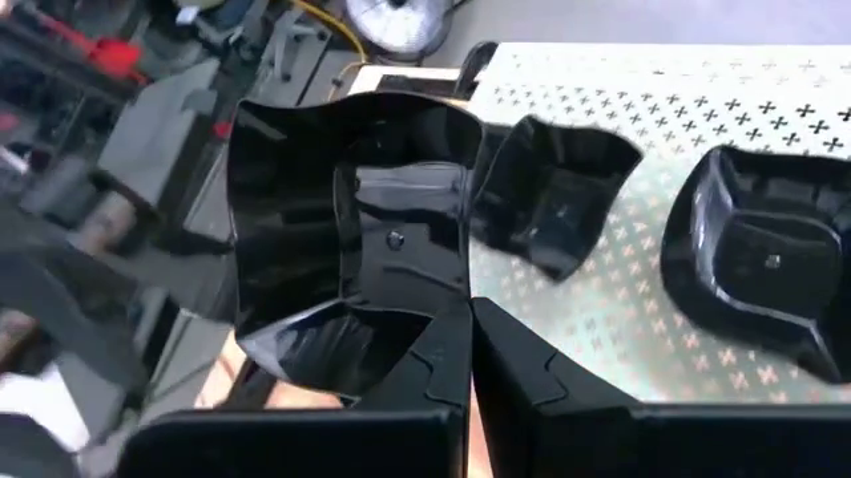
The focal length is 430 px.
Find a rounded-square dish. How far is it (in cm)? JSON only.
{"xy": [765, 259], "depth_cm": 19.6}
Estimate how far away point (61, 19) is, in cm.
288.1
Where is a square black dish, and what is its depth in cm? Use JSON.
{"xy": [353, 214], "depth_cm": 13.8}
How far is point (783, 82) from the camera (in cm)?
22.1
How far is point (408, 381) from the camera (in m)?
0.064
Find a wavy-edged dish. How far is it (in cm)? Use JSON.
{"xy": [552, 193], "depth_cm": 27.6}
